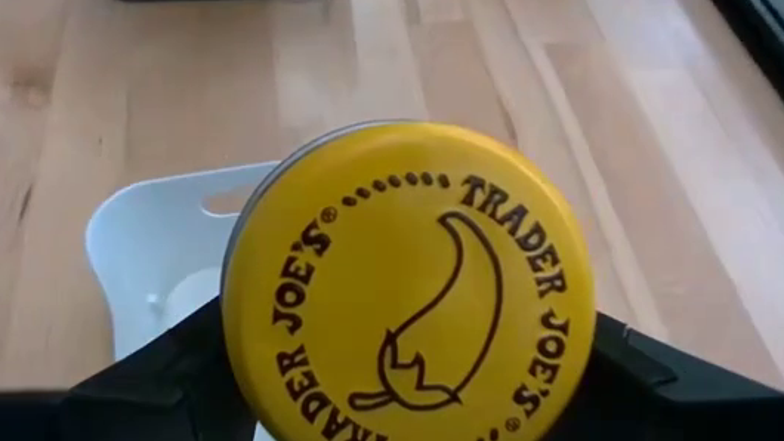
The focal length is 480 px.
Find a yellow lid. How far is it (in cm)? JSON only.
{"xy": [409, 287], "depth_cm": 6.5}
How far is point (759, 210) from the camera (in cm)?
27.8
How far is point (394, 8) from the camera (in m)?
0.351
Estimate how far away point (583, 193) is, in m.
0.281
